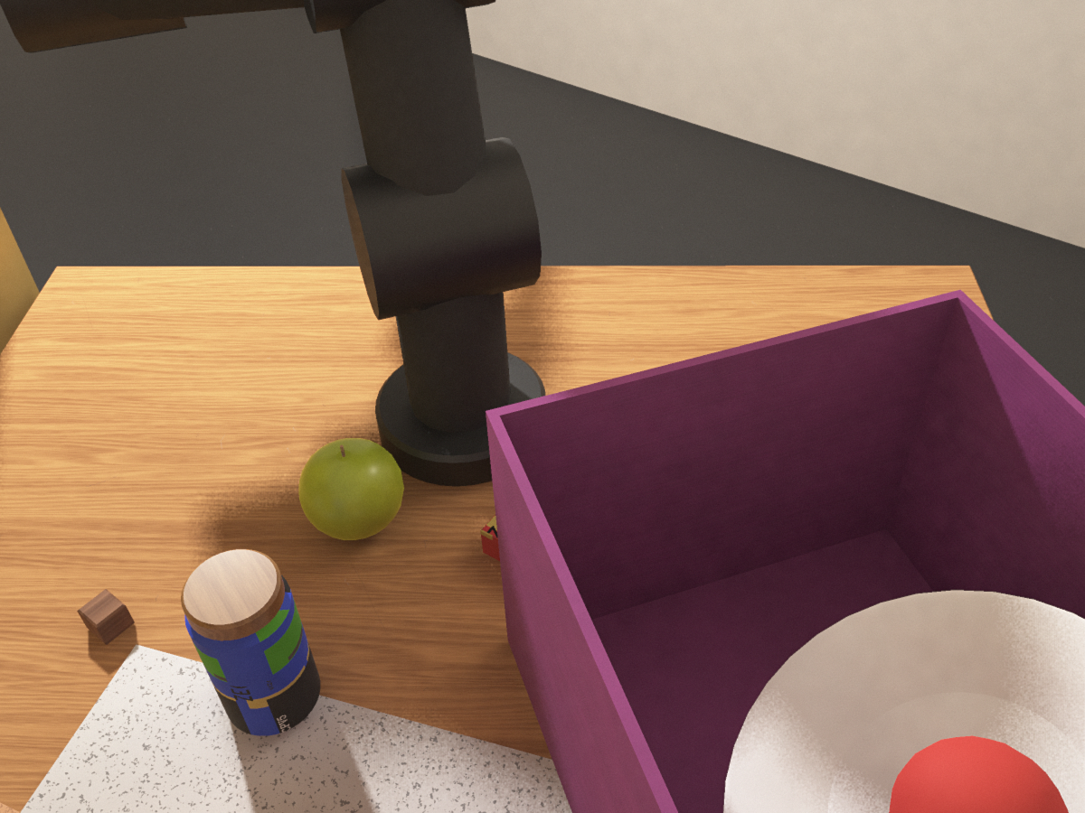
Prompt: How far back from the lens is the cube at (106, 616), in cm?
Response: 70.9cm

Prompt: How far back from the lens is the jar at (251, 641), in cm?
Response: 59.3cm

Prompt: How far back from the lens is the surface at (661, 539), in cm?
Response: 68.2cm

